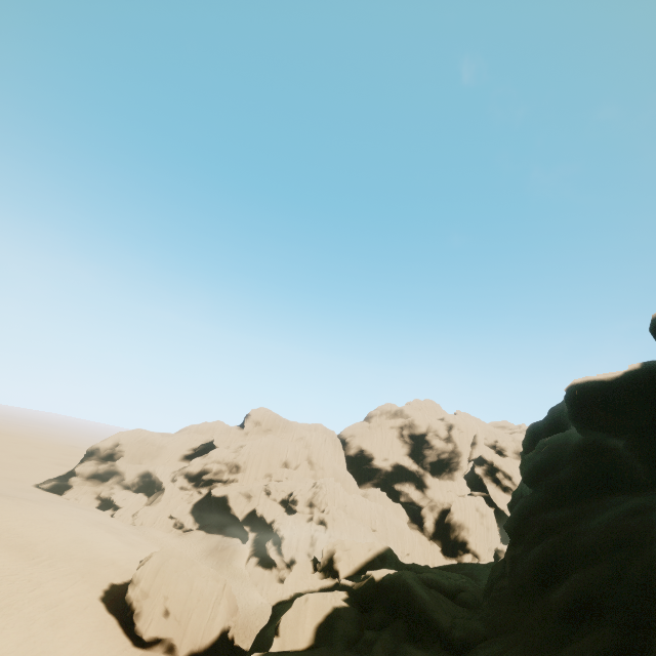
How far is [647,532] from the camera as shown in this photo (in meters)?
7.23

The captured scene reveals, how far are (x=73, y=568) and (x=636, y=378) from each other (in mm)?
41428

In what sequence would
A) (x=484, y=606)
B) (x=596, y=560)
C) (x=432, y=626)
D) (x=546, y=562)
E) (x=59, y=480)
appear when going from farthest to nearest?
(x=59, y=480) → (x=484, y=606) → (x=432, y=626) → (x=546, y=562) → (x=596, y=560)

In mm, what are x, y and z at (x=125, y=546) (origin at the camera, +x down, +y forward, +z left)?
(26333, 39469, 24360)

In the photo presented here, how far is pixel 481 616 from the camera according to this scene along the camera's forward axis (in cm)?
961

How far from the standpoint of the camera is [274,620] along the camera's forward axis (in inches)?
722

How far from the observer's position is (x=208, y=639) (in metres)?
24.6

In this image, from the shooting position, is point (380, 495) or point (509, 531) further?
point (380, 495)

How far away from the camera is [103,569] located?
3073 cm

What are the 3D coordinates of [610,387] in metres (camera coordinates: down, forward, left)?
(1.83, 9.98, -8.60)

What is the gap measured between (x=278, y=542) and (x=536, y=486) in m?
45.1

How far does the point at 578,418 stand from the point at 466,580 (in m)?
7.71

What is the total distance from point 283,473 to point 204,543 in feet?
66.8

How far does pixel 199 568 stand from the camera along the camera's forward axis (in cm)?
3053

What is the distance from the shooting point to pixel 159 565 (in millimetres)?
27422

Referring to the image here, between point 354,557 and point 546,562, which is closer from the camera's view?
point 546,562

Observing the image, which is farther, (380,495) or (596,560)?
(380,495)

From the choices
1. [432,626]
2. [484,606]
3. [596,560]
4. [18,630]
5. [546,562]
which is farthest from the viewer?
[18,630]

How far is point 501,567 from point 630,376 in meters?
7.41

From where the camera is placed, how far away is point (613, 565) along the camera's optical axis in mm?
7094

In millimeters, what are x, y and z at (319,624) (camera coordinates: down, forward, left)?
(9563, 10570, 281)

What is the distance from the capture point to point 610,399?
9.93m

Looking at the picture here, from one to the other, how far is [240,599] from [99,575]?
50.8 feet
